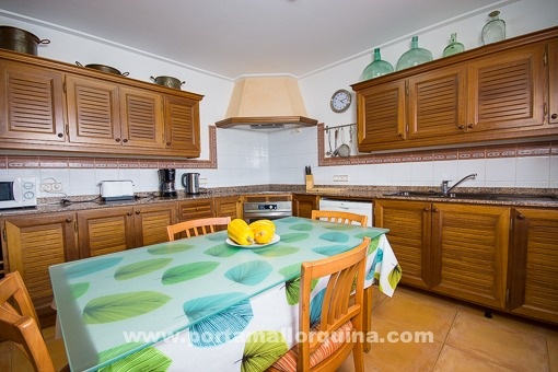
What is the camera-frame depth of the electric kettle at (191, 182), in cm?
292.2
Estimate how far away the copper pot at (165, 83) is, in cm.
271.0
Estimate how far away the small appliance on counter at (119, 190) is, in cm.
235.9
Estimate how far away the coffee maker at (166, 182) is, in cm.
278.3
